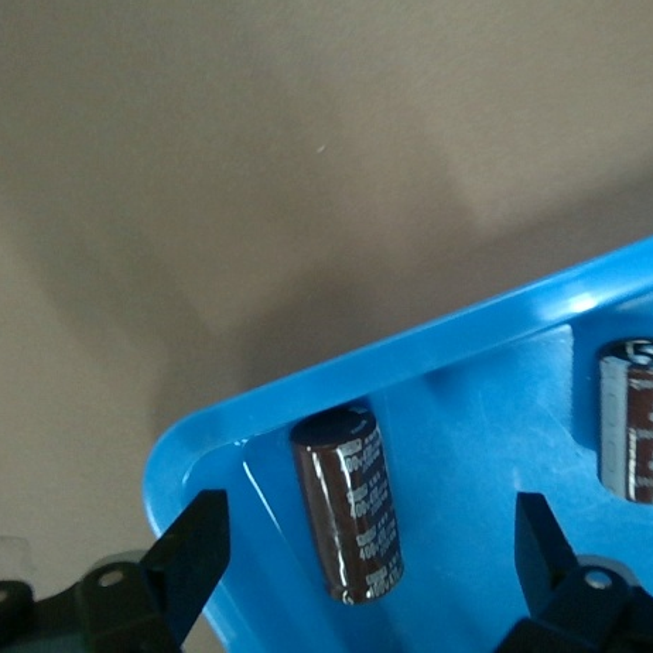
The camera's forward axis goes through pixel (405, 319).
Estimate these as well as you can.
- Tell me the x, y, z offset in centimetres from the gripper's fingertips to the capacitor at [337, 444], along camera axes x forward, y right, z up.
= (0.7, -1.1, 2.3)
